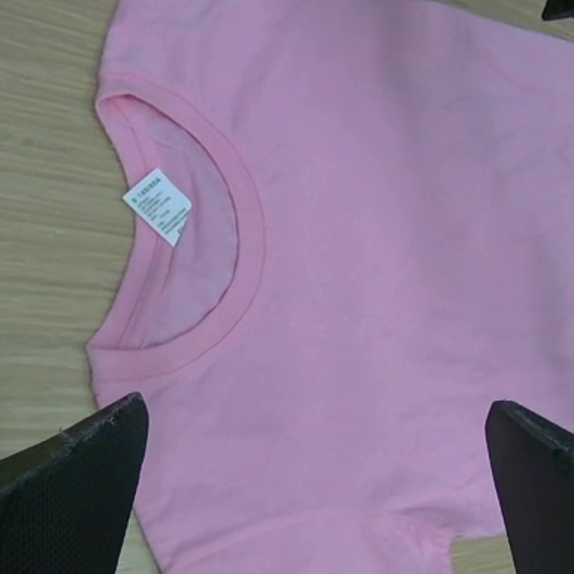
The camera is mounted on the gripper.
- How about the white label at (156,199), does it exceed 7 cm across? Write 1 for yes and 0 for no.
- 0
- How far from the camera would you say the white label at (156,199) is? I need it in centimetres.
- 36.2 cm
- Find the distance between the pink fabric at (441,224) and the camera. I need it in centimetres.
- 47.5 cm
